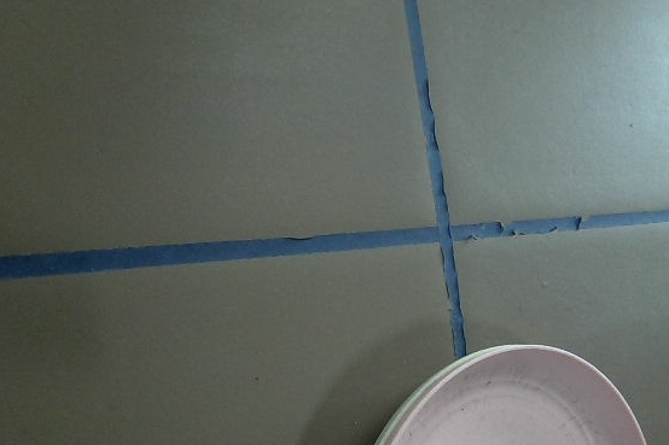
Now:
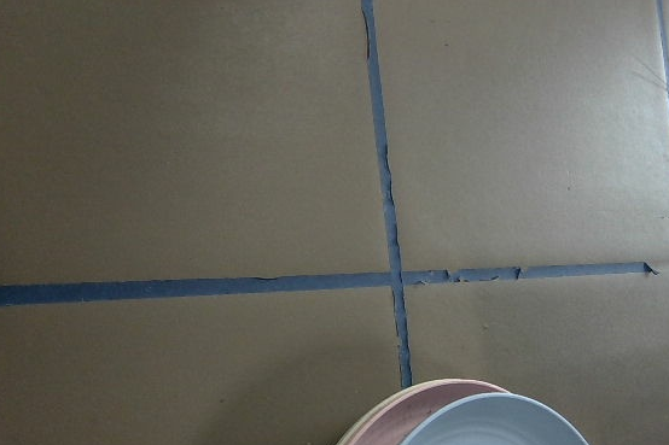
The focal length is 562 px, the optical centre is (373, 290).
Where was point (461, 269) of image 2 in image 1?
[516, 221]
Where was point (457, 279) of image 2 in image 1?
[511, 232]
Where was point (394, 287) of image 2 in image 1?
[442, 244]
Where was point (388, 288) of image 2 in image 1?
[436, 245]
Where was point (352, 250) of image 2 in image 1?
[393, 202]
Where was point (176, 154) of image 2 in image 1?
[189, 98]
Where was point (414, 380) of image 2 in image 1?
[469, 348]
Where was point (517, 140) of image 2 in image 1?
[572, 71]
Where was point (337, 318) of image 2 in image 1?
[381, 281]
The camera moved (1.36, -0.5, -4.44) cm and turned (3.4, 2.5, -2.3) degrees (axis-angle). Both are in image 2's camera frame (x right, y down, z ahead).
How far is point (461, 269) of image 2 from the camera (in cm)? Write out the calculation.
In image 1: (516, 221)
Lens distortion: small
Without the rotation = (516, 221) rotated by (-3.4, -2.5, 2.3) degrees = (491, 260)
Disparity in x = 491 - 461 = 30 px
Pixels from centre = 491 - 373 = 118 px
Depth = (focal length * move right - pixels from centre * move ahead) / disparity = (562 * 1.36 - 118 * (-4.44)) / 30 = (764.32 - (-523.92)) / 30 = 1288.24 / 30 = 42.9 cm
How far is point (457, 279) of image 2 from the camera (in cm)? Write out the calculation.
In image 1: (511, 232)
Lens distortion: small
Without the rotation = (511, 232) rotated by (-3.4, -2.5, 2.3) degrees = (486, 271)
Disparity in x = 486 - 457 = 29 px
Pixels from centre = 486 - 373 = 113 px
Depth = (focal length * move right - pixels from centre * move ahead) / disparity = (562 * 1.36 - 113 * (-4.44)) / 29 = (764.32 - (-501.72)) / 29 = 1266.04 / 29 = 43.7 cm
